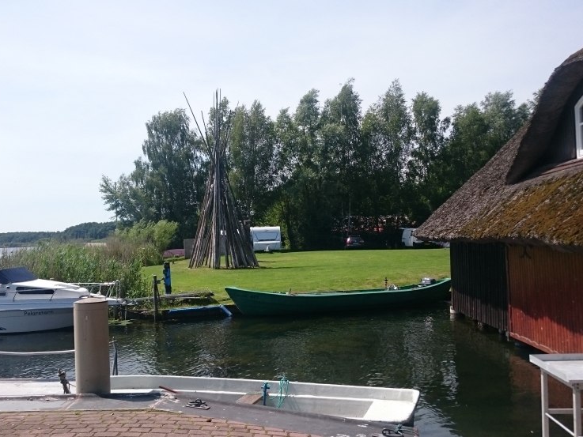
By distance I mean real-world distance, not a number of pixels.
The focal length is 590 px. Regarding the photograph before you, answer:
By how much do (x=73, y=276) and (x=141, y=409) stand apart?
19462mm

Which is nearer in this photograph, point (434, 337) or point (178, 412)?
point (178, 412)

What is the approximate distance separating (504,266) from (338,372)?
515 cm

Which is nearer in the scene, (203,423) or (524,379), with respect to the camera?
(203,423)

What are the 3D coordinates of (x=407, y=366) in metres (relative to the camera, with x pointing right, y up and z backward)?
(2.63, -3.35, -13.24)

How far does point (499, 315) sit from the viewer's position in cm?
1526

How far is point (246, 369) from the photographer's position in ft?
44.9

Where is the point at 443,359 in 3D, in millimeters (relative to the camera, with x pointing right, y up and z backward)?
(3564, -3303, -13730)

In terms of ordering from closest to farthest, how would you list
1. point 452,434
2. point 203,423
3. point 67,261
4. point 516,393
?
point 203,423 → point 452,434 → point 516,393 → point 67,261

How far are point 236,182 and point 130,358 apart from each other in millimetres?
39696

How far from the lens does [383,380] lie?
12166 mm

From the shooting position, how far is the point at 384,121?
55.2m

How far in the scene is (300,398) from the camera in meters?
8.36

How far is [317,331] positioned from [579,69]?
34.4 feet

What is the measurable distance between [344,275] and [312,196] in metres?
26.9

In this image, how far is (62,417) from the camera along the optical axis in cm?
660

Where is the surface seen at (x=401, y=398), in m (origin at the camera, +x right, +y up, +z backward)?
(1.55, -2.55, -8.27)

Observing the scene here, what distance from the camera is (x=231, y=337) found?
58.0ft

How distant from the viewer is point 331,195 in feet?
175

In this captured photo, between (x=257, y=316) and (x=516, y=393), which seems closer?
(x=516, y=393)

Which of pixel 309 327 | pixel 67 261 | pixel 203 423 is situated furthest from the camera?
pixel 67 261

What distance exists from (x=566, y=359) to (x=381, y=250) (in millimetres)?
39920

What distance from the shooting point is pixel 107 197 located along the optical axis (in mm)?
62160
